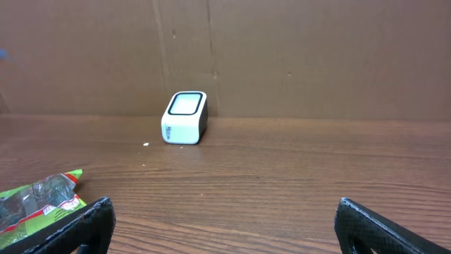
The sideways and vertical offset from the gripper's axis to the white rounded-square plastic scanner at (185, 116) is 8.9 cm to the left and 12.5 cm down.
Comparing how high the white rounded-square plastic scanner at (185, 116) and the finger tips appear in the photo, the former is higher.
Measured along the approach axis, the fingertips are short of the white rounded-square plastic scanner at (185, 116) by 40.8 cm.
